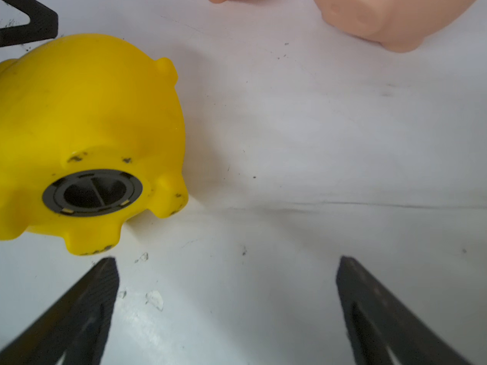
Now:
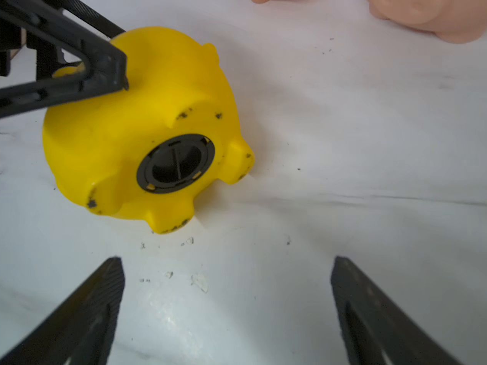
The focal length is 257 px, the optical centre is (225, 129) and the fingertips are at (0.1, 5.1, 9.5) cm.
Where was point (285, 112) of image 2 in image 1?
[238, 121]
